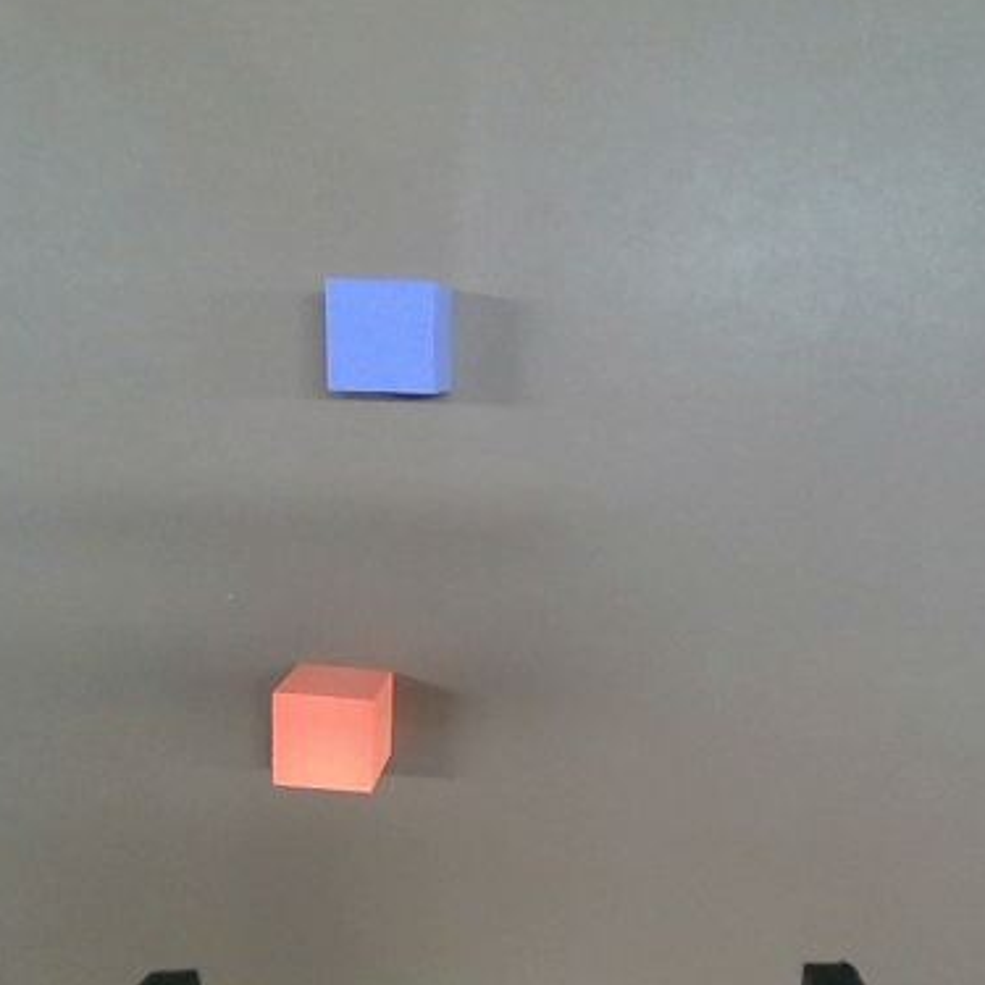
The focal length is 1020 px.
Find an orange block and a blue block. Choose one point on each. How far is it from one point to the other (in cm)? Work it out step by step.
Orange block: at (334, 713), depth ≈ 61.5 cm
Blue block: at (387, 327), depth ≈ 55.5 cm
Difference across the image ≈ 22.1 cm
Depth difference = 61.5 - 55.5 = 6.0 cm
Straight-line distance = √(difference across the image² + depth difference²) = √(22.1² + 6.0²) = 22.9 cm
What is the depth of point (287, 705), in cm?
61.6
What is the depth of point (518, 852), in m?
0.695
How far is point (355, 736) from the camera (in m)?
0.618
